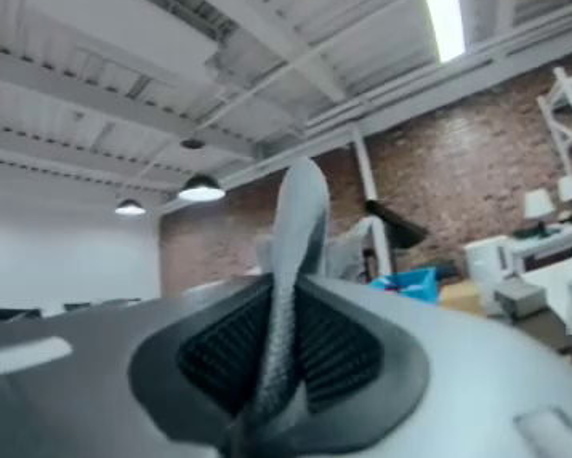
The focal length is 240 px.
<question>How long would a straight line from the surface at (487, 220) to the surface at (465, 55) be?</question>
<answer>5.4 ft</answer>
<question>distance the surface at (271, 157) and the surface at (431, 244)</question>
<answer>8.3 ft</answer>
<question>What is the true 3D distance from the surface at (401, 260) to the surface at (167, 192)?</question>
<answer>17.9 ft</answer>
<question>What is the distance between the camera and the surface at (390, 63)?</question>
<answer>7.0 ft</answer>
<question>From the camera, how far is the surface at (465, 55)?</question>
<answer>5.2 ft</answer>
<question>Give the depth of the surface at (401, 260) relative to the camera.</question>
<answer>8.6 ft</answer>
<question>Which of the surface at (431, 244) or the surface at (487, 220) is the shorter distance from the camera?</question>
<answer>the surface at (487, 220)</answer>
